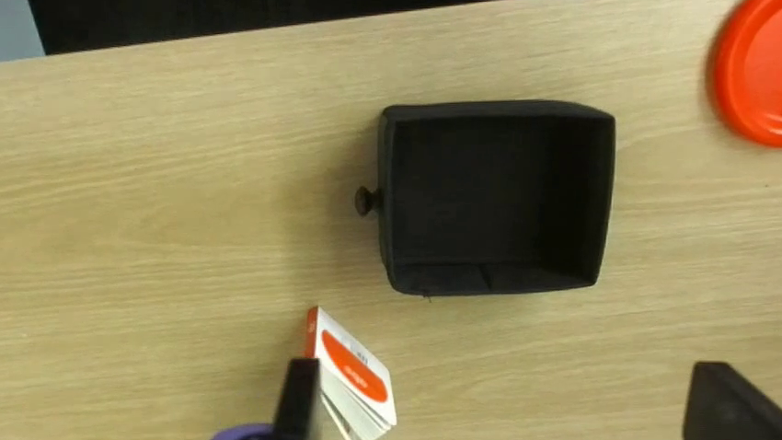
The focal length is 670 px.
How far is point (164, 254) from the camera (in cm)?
56.8
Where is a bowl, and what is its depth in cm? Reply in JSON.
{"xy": [498, 282], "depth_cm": 53.6}
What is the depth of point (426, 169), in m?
0.548
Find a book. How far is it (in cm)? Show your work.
Location: (357, 374)
Edge pixels: (324, 309), (378, 439)
Apparent size = √((378 - 324)² + (439 - 309)²) = 141 px
True size ≈ 12.2 cm
Depth = focal length · true size / apparent size = 670 · 12.2 / 141 = 58.0 cm
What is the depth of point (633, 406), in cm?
65.1
